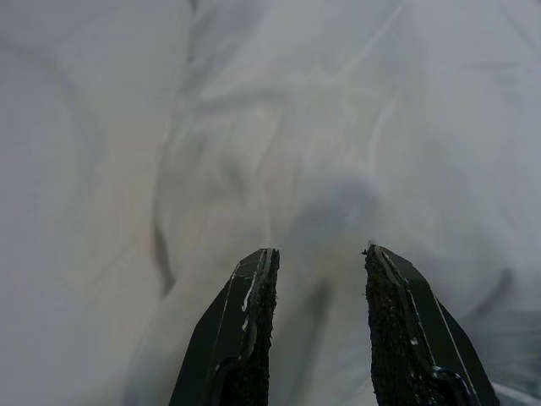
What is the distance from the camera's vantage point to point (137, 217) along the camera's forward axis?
0.271 meters

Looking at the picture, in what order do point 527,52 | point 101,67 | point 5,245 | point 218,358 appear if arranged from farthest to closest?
point 101,67 > point 5,245 > point 527,52 > point 218,358

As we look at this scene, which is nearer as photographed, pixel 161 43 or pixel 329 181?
pixel 329 181

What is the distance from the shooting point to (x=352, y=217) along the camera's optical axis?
142 mm

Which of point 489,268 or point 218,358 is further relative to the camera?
point 489,268

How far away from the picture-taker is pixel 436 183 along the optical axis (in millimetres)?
139

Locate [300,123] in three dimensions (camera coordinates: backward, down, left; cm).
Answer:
(-16.4, -3.8, -1.3)

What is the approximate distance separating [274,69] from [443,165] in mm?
103

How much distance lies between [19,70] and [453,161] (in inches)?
17.79

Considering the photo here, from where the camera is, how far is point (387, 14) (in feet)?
0.630

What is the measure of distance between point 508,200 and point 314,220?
7.5 cm

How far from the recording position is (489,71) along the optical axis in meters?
0.160

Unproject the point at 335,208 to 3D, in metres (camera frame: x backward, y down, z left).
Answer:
(-0.143, 0.002, -0.025)

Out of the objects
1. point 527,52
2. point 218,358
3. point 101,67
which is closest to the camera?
point 218,358

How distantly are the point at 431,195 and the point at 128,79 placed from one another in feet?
1.158

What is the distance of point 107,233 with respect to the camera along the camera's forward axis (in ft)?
0.858

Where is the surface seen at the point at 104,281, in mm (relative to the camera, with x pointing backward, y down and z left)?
(-241, 54, 118)

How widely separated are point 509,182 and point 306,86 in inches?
3.90

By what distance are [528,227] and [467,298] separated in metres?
0.035

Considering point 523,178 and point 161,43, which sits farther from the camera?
point 161,43

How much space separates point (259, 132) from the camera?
0.571 ft

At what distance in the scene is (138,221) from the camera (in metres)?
0.269

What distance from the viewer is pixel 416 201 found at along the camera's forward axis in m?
0.139
